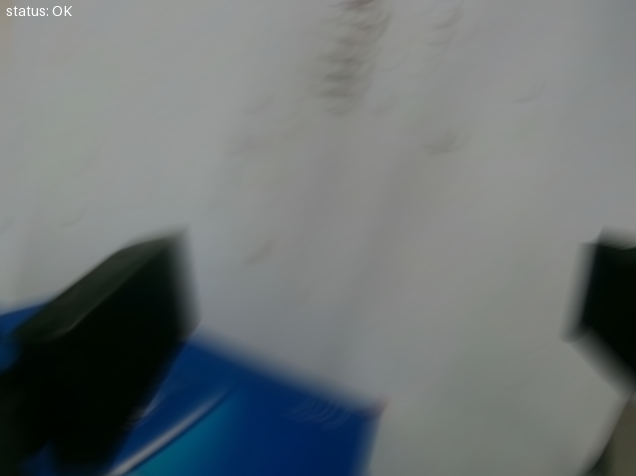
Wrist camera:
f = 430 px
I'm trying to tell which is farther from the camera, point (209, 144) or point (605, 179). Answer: point (209, 144)
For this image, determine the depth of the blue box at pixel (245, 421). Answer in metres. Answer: 0.257 metres
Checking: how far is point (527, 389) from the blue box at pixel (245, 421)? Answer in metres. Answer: 0.182 metres
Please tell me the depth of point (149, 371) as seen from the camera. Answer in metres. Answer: 0.086 metres
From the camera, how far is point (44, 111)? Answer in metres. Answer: 0.339 metres
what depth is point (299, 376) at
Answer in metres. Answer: 0.313 metres
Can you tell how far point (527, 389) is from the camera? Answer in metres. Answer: 0.277 metres
